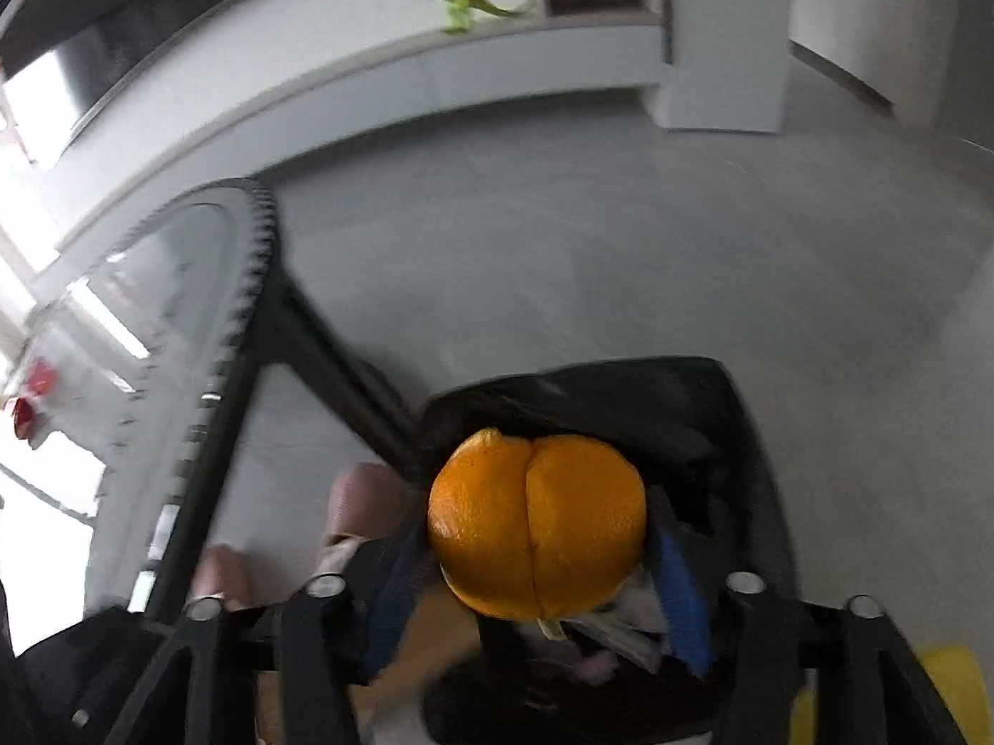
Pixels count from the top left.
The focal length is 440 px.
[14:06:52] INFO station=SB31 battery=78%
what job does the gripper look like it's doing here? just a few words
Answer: throwing away orange peel
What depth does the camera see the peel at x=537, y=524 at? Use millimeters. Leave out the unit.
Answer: 92
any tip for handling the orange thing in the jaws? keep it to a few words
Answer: let go right over the opening
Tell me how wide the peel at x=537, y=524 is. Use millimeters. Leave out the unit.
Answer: 53
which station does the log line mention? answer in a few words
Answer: station SB31
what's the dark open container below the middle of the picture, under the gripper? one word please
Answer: bin
